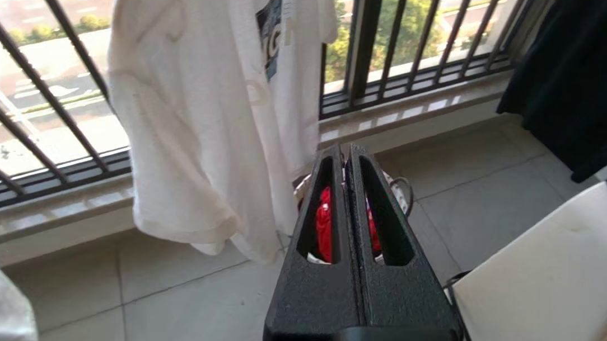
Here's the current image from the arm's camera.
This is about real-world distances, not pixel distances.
Straight-line distance, the point at (249, 328) to the point at (443, 261): 0.79 meters.
Straight-line distance, the point at (431, 29) to the point at (410, 152): 0.59 meters.
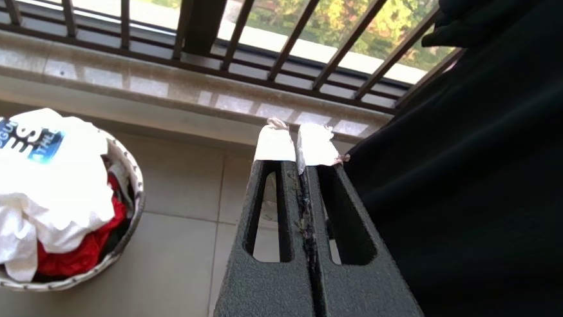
Straight-line distance, the point at (55, 163) to the point at (314, 80): 0.66 meters.
Straight-line distance, the point at (11, 170) to the point at (402, 216): 0.70 meters.
